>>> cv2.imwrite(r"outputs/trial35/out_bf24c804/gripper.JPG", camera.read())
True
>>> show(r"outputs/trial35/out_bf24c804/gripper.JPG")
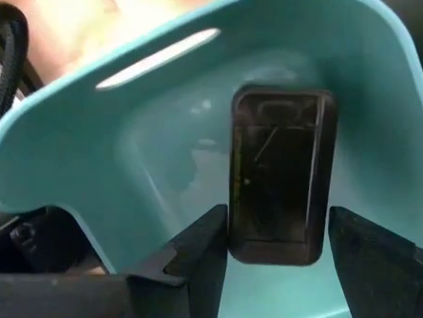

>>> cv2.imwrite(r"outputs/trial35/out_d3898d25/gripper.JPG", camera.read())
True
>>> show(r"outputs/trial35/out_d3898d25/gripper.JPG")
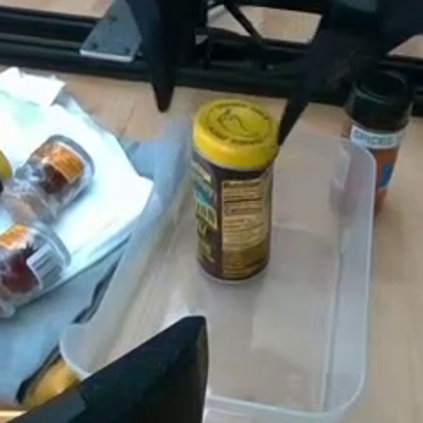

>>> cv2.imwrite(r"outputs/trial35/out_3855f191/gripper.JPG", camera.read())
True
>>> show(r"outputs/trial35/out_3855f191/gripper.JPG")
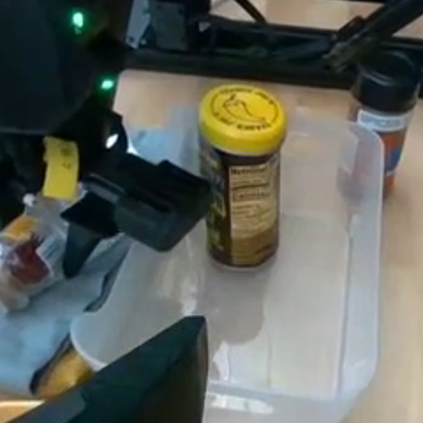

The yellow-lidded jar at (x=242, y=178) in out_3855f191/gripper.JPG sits 32.3 cm from the camera.
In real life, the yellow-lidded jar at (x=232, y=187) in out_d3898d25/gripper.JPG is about 11.7 cm long.
